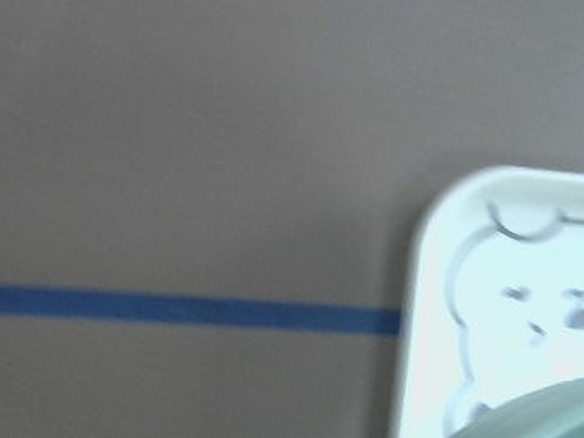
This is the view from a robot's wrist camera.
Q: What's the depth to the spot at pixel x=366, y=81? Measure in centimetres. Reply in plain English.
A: Looking through the camera, the spot at pixel x=366, y=81 is about 27.2 centimetres away.
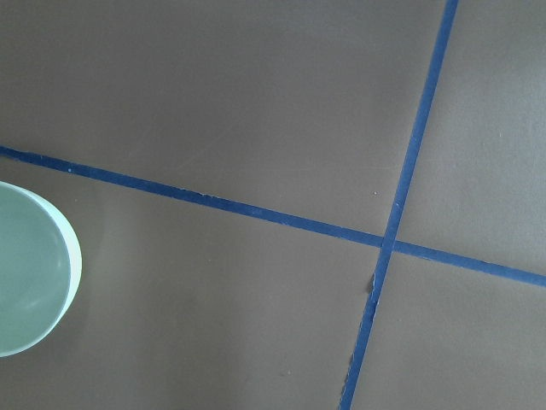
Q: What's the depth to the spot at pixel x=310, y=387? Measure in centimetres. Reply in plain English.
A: Looking through the camera, the spot at pixel x=310, y=387 is about 35.6 centimetres away.
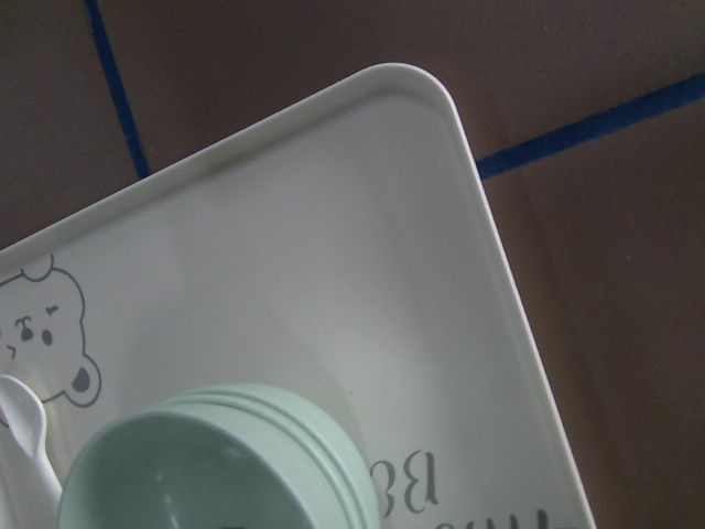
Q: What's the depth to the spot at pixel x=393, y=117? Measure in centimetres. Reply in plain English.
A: Looking through the camera, the spot at pixel x=393, y=117 is about 24.6 centimetres away.
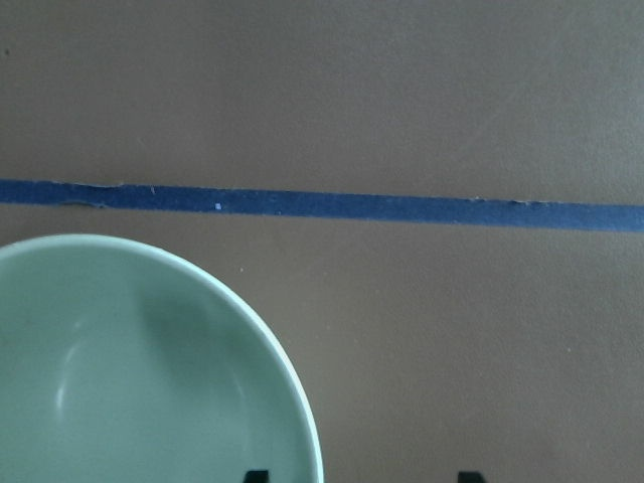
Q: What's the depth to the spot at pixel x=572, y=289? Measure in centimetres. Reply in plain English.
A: Looking through the camera, the spot at pixel x=572, y=289 is about 17.4 centimetres away.
